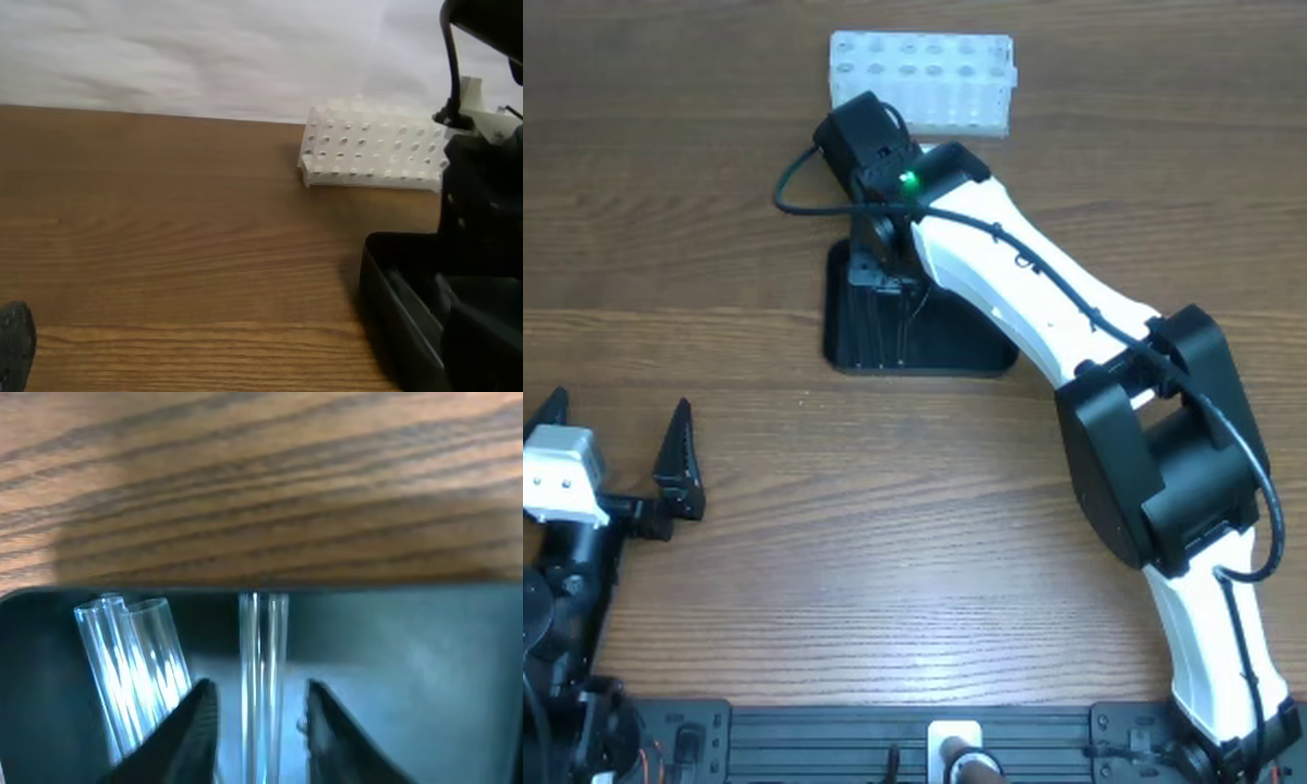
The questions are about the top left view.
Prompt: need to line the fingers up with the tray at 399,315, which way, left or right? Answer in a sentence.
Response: Relative to the end effector, the tray at 399,315 falls on the right.

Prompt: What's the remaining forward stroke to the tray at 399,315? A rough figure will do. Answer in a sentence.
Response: The approach-axis offset between the TCP and the tray at 399,315 is 15cm.

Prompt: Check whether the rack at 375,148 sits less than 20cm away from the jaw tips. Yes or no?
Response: No

